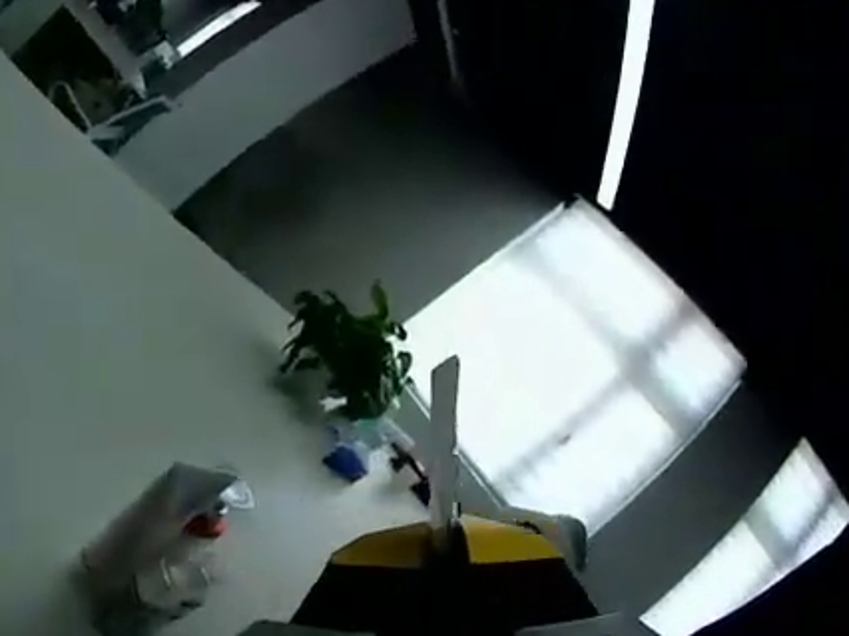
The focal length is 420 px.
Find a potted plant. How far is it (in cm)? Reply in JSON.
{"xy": [341, 345], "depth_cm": 106.0}
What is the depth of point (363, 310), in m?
2.82
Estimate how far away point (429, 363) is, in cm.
269.6
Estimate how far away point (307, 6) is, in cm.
215.9
